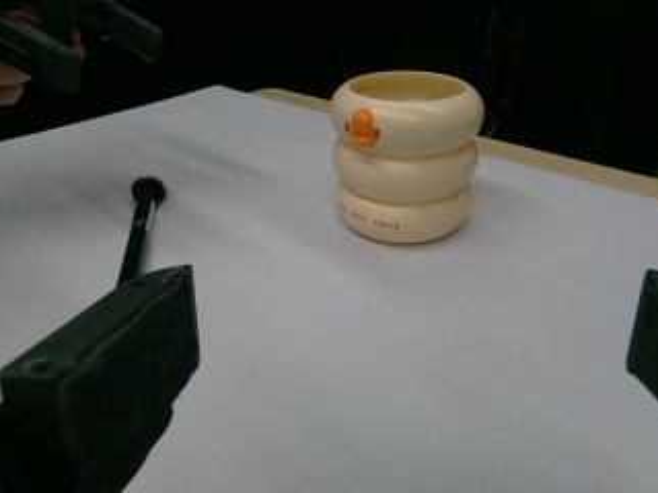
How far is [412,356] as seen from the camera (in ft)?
0.75

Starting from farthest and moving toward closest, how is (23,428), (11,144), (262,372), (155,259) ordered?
(11,144)
(155,259)
(262,372)
(23,428)

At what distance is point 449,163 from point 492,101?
157.0 cm

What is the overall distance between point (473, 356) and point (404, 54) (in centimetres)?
138.5

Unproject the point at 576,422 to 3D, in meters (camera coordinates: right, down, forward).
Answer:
(0.110, 0.078, 0.189)

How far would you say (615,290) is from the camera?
0.26m

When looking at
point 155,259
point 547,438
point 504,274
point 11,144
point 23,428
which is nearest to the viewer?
point 23,428

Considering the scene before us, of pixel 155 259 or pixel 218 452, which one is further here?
pixel 155 259

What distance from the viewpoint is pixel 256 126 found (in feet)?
1.74

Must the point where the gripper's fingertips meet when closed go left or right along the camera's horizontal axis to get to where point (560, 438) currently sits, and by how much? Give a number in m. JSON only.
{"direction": "right", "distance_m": 0.081}

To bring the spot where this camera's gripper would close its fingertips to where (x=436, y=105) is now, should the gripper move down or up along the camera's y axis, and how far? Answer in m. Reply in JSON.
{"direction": "up", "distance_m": 0.090}

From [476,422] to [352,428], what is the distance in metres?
0.06

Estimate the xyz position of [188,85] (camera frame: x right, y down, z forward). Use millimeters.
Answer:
(-267, -309, 878)

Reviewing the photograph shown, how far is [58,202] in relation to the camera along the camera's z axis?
0.40 metres

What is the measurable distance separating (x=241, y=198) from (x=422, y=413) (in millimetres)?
248

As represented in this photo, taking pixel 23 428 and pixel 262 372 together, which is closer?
pixel 23 428

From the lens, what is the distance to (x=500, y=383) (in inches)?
8.29

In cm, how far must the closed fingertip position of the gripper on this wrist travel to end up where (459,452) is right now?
11.5

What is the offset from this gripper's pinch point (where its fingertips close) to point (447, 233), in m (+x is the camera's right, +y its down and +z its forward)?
(0.064, -0.016, 0.196)

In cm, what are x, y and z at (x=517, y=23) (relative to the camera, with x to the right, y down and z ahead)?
(67.4, -80.1, 154.1)

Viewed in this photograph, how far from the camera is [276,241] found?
32.8 centimetres

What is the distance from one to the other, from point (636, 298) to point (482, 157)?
8.51 inches

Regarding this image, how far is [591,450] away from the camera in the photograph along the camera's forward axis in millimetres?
178

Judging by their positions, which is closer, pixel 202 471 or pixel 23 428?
pixel 23 428

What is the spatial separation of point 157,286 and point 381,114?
210mm

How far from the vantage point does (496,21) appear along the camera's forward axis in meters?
1.55

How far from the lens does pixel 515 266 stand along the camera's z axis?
0.932ft
